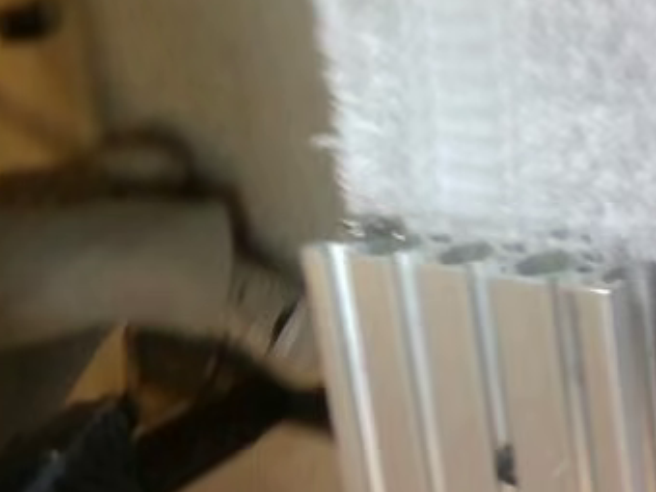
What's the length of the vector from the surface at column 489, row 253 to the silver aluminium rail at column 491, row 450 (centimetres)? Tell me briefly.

Around 4.2 cm.

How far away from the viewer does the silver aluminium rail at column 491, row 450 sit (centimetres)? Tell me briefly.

Its depth is about 24.3 cm.

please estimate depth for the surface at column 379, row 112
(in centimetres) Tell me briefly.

Approximately 23.9 cm.

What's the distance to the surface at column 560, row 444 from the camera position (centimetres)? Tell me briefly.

That's 23.1 cm.

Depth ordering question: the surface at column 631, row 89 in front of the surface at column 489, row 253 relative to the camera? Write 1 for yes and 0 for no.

1

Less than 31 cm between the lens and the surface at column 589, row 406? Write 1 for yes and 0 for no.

1

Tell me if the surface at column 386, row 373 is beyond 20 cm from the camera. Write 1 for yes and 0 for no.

1

